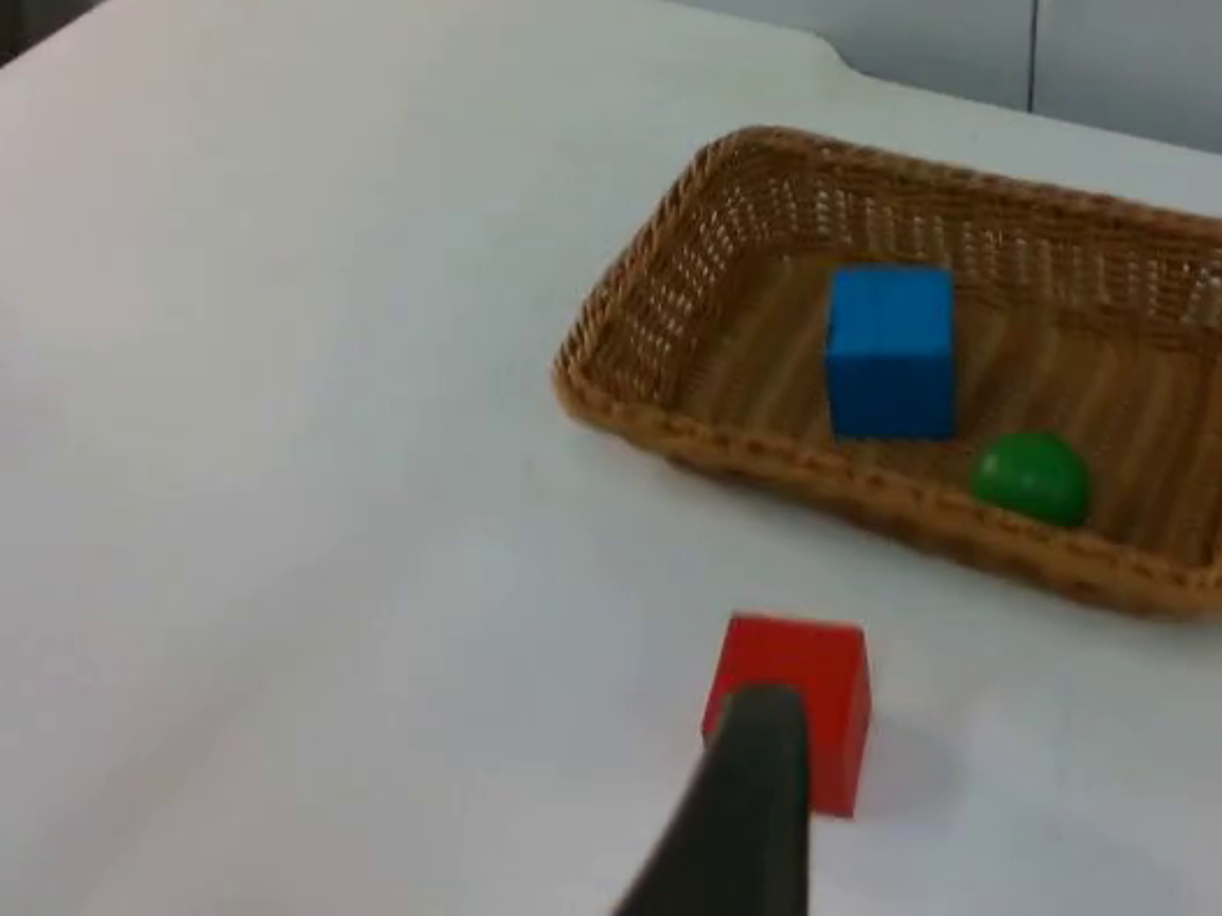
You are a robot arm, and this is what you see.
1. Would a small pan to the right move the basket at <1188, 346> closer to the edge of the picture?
no
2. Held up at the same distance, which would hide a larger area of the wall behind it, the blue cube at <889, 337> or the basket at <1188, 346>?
the basket
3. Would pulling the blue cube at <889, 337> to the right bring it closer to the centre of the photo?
no
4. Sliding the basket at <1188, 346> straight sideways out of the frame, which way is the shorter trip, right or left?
right
